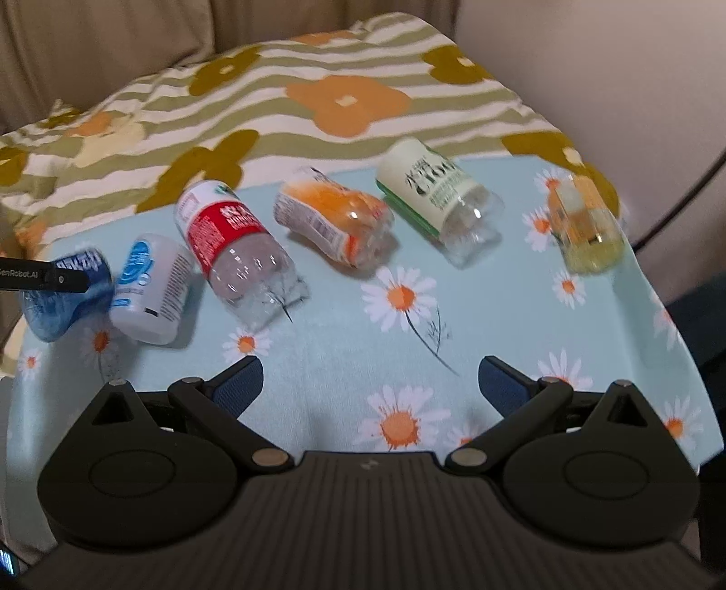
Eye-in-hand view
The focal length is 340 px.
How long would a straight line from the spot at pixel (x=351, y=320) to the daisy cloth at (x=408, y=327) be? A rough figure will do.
2 in
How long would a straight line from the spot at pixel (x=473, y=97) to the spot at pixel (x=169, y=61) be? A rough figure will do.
43 in
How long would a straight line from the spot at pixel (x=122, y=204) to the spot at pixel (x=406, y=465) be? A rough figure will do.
32 in
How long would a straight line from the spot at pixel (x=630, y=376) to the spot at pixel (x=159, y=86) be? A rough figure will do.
53 in
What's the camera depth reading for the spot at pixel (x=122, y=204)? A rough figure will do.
23 in
